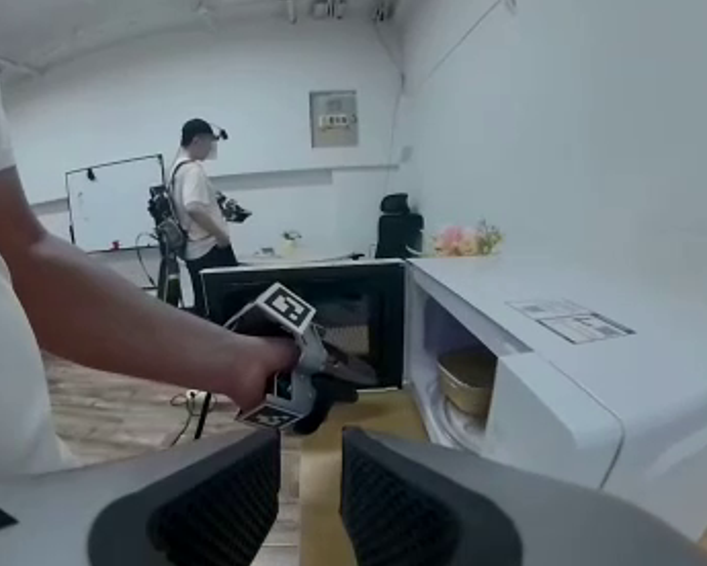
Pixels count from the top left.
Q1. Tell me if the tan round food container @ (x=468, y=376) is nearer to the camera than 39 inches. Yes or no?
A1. yes

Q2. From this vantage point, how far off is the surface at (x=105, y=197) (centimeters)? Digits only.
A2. 247.2

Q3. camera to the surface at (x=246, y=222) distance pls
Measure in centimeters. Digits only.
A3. 290.3

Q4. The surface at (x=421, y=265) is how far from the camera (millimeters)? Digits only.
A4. 468

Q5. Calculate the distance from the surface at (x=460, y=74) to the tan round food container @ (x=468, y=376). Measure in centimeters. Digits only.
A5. 203.3

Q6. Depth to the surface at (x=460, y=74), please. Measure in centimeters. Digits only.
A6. 174.2

